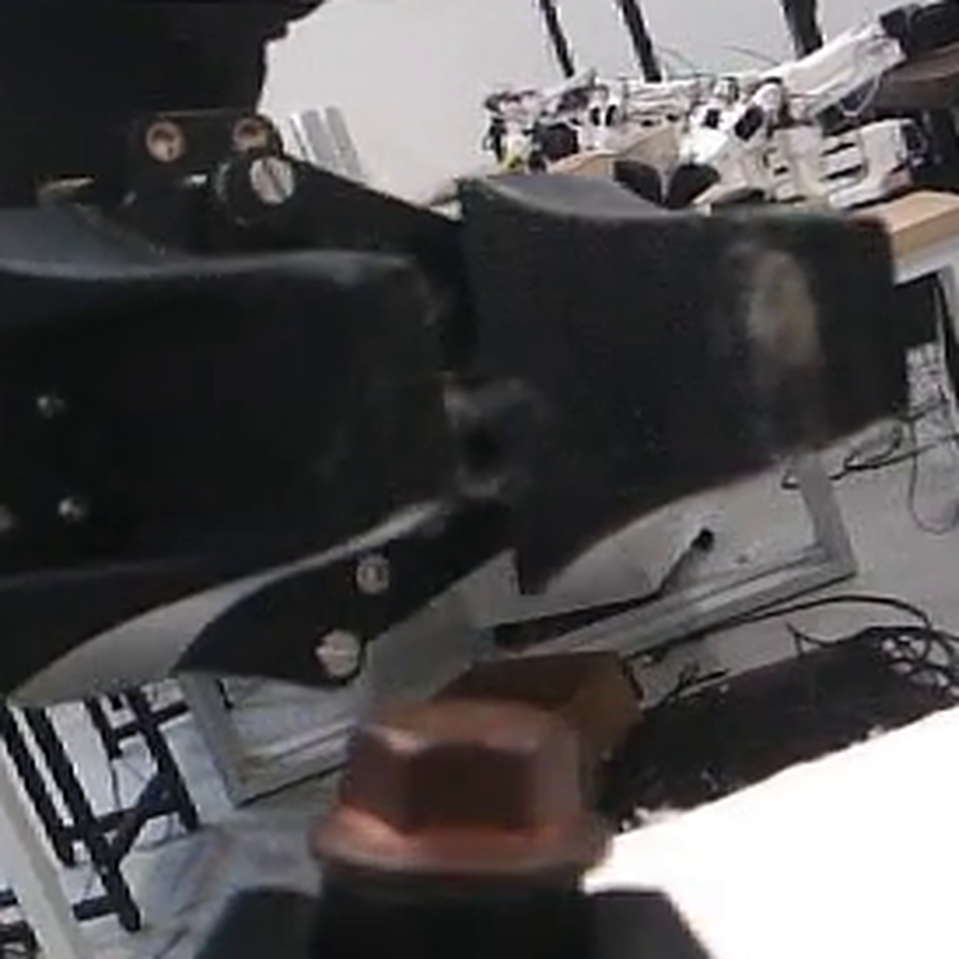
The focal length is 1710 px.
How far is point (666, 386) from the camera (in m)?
0.19
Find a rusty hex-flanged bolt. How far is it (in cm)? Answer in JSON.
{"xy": [463, 789], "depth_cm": 11.0}
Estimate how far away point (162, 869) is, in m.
2.76
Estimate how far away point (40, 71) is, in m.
0.24
